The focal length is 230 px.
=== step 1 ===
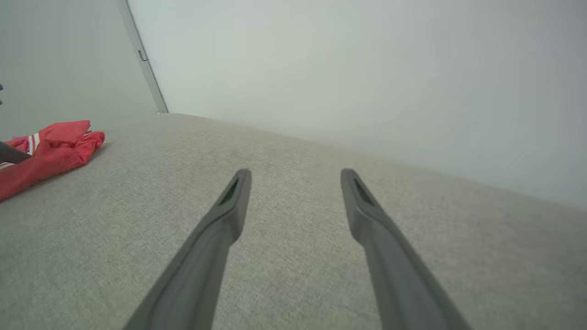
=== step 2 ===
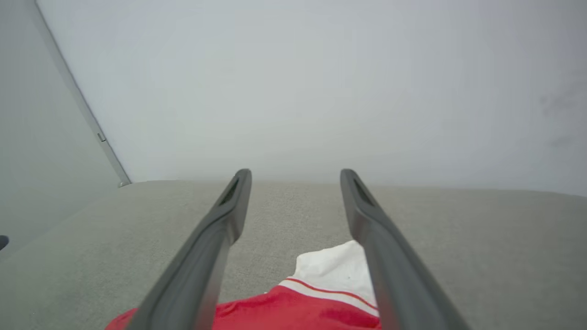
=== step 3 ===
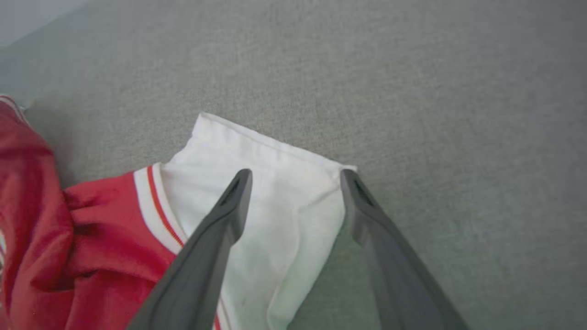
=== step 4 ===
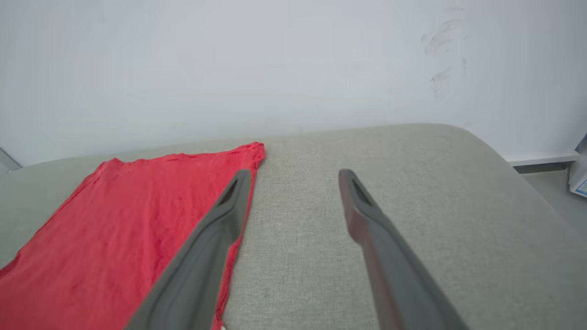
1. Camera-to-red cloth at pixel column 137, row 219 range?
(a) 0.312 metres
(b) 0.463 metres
a
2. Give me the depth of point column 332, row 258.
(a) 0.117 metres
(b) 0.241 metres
b
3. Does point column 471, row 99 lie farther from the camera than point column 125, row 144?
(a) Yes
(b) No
b
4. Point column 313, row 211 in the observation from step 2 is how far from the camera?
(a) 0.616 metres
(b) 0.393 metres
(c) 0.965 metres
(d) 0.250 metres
b
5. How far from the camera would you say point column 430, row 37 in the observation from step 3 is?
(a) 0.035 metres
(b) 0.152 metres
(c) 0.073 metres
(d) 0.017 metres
b
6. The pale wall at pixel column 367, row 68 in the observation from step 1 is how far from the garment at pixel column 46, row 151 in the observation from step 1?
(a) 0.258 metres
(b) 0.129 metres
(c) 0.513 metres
c
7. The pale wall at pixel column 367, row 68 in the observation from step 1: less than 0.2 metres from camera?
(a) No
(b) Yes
a
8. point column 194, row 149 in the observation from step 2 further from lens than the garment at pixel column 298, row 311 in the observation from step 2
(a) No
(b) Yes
b
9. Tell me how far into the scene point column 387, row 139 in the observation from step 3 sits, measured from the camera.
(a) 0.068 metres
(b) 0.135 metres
b
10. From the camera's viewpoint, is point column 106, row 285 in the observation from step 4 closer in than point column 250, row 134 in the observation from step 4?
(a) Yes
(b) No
a
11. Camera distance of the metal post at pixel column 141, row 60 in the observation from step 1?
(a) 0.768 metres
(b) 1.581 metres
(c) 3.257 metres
a
